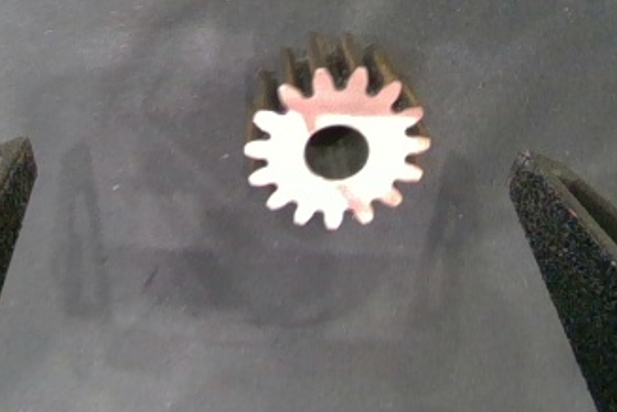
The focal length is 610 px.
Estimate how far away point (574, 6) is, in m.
0.148
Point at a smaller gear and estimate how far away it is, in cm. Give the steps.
Position in the image: (345, 117)
Opposite edges: (270, 186), (398, 110)
Size in pixels = √((398 − 270)² + (186 − 110)²) = 149 px
Real size ≈ 3.5 cm
Depth = focal length × real size ÷ size in pixels = 610 × 3.5 ÷ 149 = 14.3 cm
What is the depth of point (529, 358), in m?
0.208
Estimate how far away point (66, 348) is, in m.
0.214
